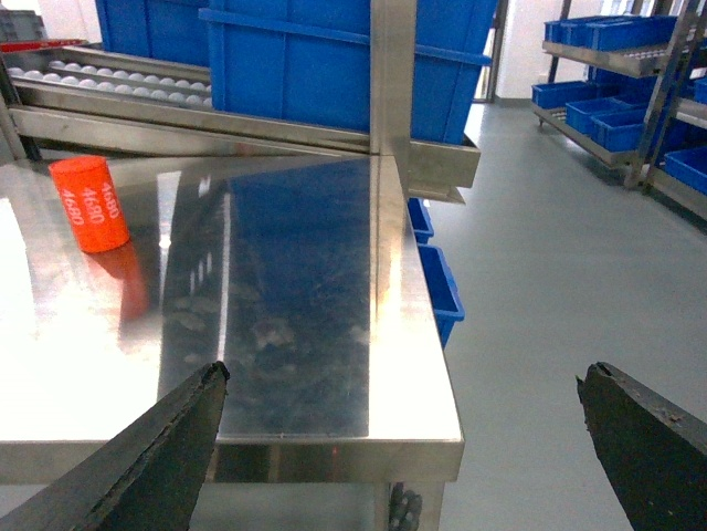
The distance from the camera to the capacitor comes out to 41 cm.
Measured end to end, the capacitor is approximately 9 cm.
